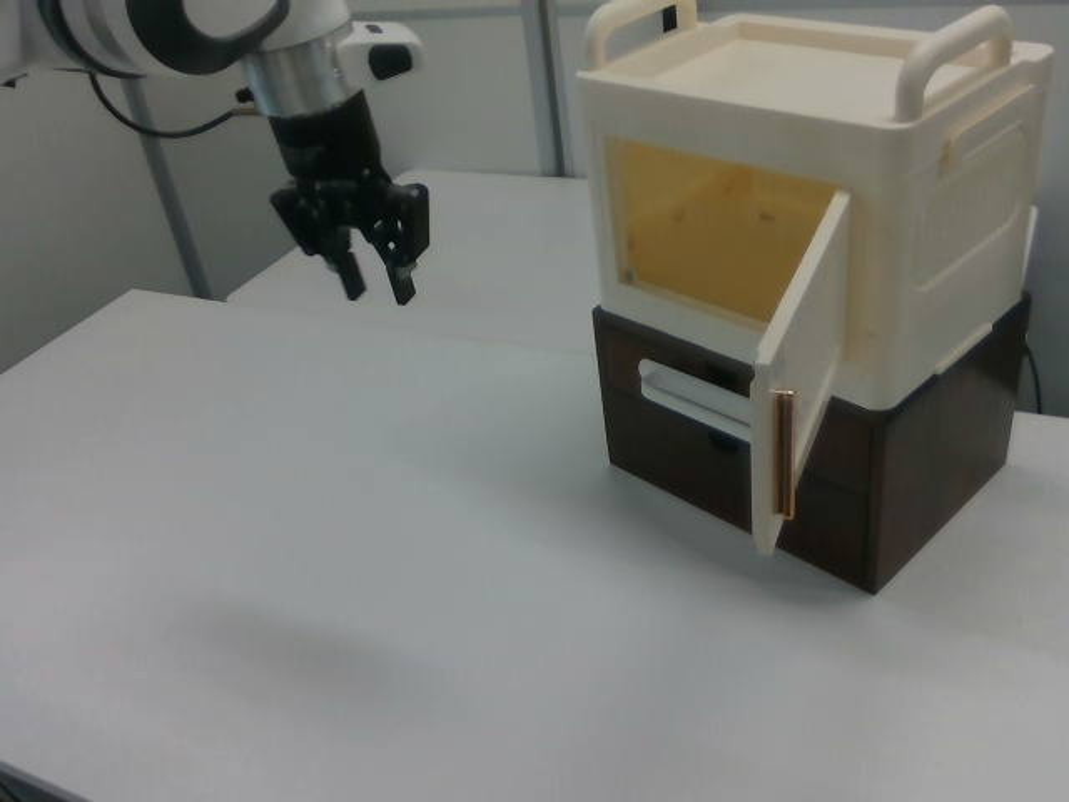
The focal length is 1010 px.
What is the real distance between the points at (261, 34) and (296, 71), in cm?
4.7
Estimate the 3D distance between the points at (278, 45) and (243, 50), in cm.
4.5
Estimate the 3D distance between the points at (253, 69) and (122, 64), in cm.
9.3
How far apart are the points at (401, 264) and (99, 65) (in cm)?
26.1
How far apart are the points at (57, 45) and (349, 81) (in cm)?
19.2
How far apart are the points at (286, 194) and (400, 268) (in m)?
0.11
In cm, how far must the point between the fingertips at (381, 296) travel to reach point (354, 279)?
2.8
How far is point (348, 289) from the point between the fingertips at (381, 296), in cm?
2.9
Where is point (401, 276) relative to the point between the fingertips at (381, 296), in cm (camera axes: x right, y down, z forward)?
2.2, -1.3, -3.4
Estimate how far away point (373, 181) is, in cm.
78.0
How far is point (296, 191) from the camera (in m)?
0.83
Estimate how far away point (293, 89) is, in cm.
71.6
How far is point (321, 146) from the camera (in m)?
0.75
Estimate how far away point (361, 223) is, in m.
0.80
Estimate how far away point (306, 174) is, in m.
0.77
